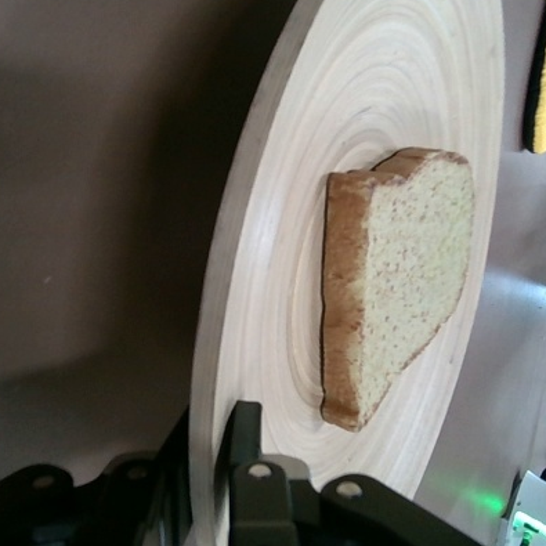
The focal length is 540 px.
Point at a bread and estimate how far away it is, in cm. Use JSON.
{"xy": [400, 217], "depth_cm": 22.6}
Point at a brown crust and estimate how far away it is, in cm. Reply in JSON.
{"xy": [350, 190], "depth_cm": 20.2}
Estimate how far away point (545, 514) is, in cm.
108.6
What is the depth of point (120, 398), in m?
0.18
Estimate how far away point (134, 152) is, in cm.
16.5
